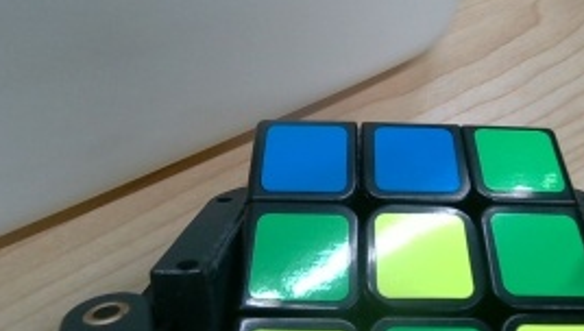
For point column 83, row 244 and the puzzle cube at pixel column 415, row 290, which is farther from the camera? Point column 83, row 244
Order the white bin at pixel column 110, row 51 and point column 288, row 223 by distance to the camera: which is closest? Point column 288, row 223
I need the actual distance from point column 288, row 223 to the white bin at pixel column 110, row 51, not the on-screen one. 5.9 cm
